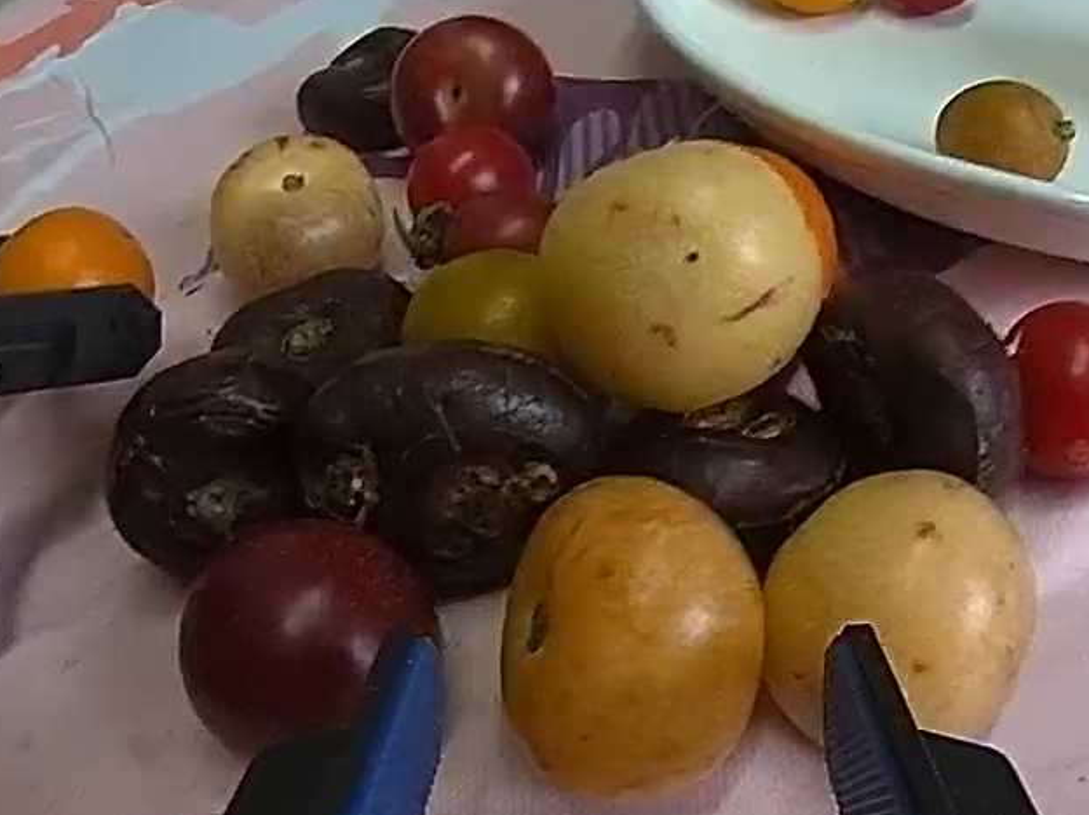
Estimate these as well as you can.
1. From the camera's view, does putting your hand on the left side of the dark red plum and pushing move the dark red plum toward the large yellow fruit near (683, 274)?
yes
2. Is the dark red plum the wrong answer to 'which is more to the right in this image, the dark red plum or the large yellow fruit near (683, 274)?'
yes
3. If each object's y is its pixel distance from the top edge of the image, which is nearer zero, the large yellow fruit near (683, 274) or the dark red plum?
the large yellow fruit
